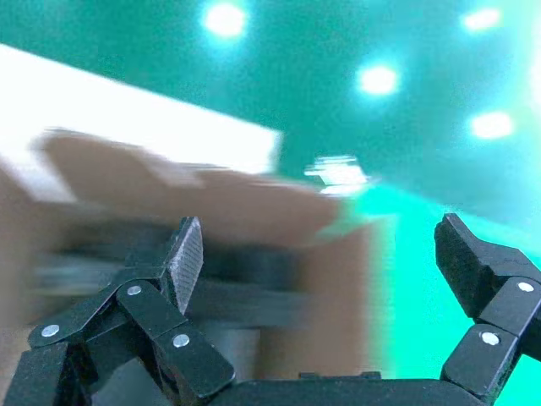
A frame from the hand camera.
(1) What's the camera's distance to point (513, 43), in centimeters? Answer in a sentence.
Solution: The z-distance from the camera to point (513, 43) is 62.7 cm.
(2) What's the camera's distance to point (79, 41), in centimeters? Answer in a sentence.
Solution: The z-distance from the camera to point (79, 41) is 45.3 cm.
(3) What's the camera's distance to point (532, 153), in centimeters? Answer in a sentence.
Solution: The z-distance from the camera to point (532, 153) is 58.7 cm.
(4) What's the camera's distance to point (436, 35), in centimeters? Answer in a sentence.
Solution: The z-distance from the camera to point (436, 35) is 59.0 cm.
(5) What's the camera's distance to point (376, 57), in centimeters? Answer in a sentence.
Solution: The z-distance from the camera to point (376, 57) is 55.3 cm.
